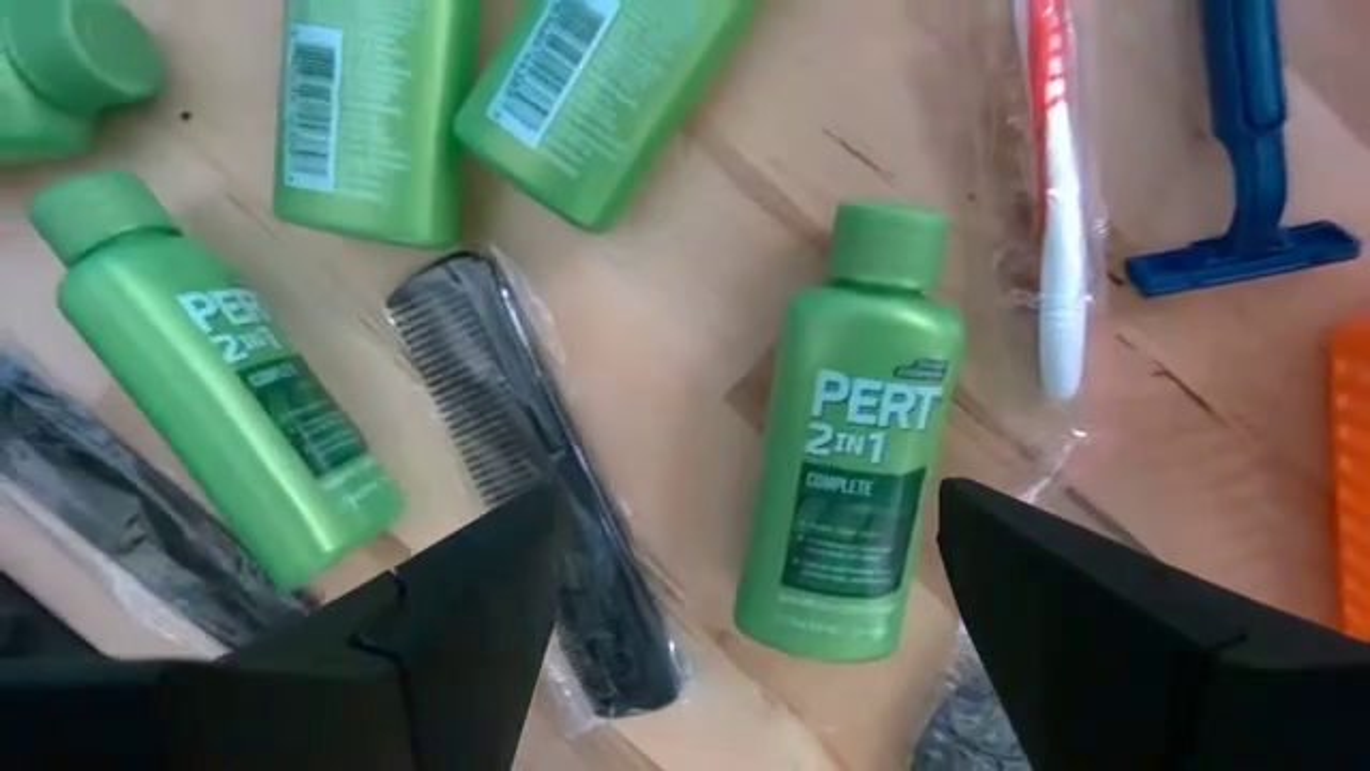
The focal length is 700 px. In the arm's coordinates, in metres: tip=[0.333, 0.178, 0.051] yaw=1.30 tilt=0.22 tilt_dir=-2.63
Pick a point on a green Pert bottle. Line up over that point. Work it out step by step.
Green Pert bottle: at (842, 437)
Going straight down, the gripper lands at: (777, 441)
Offset right in the image: about 0.013 m
Offset up in the image: about 0.002 m
Image right, in the arm's axes = (cos(yaw), sin(yaw)) = (cos(1.30), sin(1.30)) = (0.267, 0.964)
Image up, in the arm's axes = (-sin(yaw), cos(yaw)) = (-0.964, 0.267)
Move = offset right * image right + offset up * image up = 0.013 * (0.267, 0.964) + 0.002 * (-0.964, 0.267) = (0.002, 0.013) m
Target = tip + move = (0.333, 0.178) + (0.002, 0.013) = (0.335, 0.191) m
Distance to move = sqrt(0.002^2 + 0.013^2) = 0.013 m
Lined up before the move (within 0.02 m)? 0.013 < 0.02, so yes
